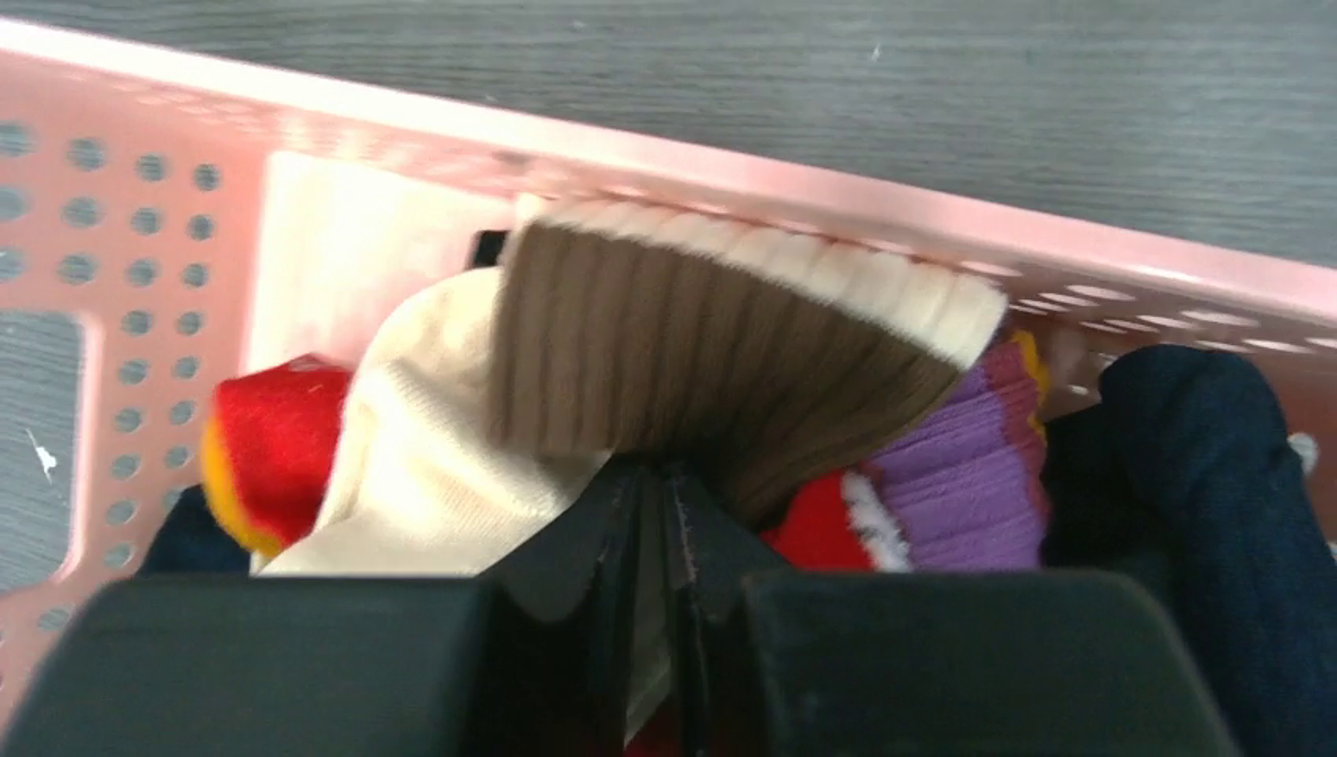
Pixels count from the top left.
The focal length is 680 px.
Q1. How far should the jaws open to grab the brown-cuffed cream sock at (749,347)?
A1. 4.3 centimeters.

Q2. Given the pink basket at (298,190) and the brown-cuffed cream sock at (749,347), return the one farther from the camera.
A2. The pink basket.

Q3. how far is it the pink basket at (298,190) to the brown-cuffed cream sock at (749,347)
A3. 17.9 centimeters.

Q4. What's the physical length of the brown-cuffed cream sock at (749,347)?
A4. 7.5 centimeters.

